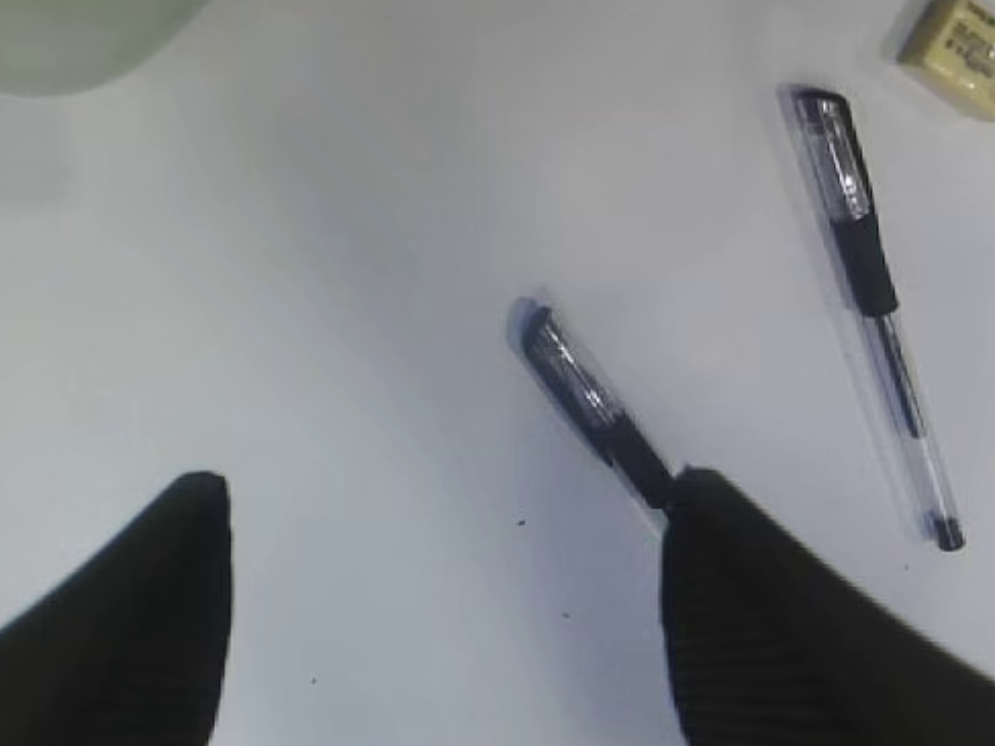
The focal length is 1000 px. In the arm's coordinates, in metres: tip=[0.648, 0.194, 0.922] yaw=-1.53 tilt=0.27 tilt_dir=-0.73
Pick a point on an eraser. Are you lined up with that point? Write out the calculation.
Eraser: at (967, 52)
Going straight down, the gripper lands at: (340, 305)
Offset right in the picture ≈ 0.169 m
Offset up in the picture ≈ 0.067 m
Picture right, in the arm's axes = (cos(yaw), sin(yaw)) = (cos(-1.53), sin(-1.53)) = (0.041, -0.999)
Picture up, in the arm's axes = (-sin(yaw), cos(yaw)) = (0.999, 0.041)
Move = offset right × picture right + offset up × picture up = 0.169 × (0.041, -0.999) + 0.067 × (0.999, 0.041) = (0.074, -0.166) m
New position = tip + move = (0.648, 0.194) + (0.074, -0.166) = (0.722, 0.028) m
Length of the move = √(0.074² + (-0.166)²) = 0.182 m
Lined up (within 0.02 m)? 0.182 ≥ 0.02, so no
